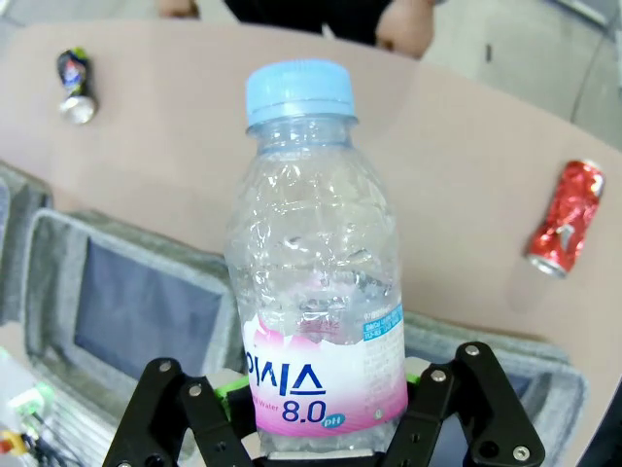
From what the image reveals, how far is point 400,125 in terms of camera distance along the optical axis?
1.181 ft

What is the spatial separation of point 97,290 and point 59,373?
0.131 m

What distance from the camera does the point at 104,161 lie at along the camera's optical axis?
0.415 metres

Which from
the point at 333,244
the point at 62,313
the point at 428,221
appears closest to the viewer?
the point at 333,244

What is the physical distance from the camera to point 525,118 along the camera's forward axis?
33.9cm

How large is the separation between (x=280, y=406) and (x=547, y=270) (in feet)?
1.177

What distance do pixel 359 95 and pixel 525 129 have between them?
196 mm

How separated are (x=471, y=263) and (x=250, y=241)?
0.314 m

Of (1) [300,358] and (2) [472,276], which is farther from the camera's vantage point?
(2) [472,276]

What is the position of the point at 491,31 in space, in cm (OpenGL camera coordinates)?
(74.1, 85.4, -113.2)

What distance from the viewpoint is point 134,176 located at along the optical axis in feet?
1.333

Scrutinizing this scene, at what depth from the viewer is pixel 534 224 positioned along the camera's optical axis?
1.107ft

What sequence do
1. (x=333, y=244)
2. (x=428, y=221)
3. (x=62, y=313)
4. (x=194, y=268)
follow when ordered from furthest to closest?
(x=62, y=313)
(x=428, y=221)
(x=194, y=268)
(x=333, y=244)

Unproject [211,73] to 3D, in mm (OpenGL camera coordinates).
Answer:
(-120, 206, -392)

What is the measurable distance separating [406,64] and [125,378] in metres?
0.521

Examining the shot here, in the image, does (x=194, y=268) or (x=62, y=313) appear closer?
(x=194, y=268)

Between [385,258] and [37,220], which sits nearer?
[385,258]

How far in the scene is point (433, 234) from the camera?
0.355 m

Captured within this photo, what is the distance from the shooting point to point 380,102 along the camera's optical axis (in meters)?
0.363

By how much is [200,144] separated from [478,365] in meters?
0.376

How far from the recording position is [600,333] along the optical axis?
12.58 inches

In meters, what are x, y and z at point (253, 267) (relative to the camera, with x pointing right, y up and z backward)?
(-0.015, -0.007, -0.097)

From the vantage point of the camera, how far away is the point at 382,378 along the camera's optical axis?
0.095 m
